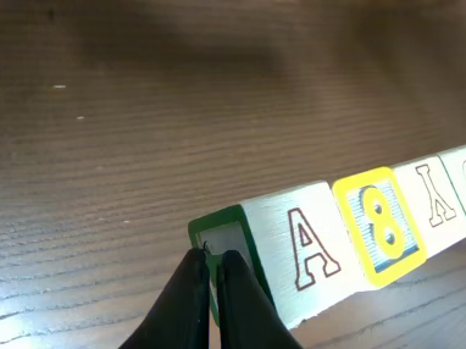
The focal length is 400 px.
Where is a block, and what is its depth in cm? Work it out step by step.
Location: (422, 177)
Endpoints: (416, 160), (450, 244)
Span in the image = sqrt((450 - 416)^2 + (244 - 160)^2) = 91 px
Actual span: about 2.8 cm
Distance from the camera = focal length * actual span / span in the image = 400 * 2.8 / 91 = 12.3 cm
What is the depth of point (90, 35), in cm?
20.0
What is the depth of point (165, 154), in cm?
21.9
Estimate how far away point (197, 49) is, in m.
0.23
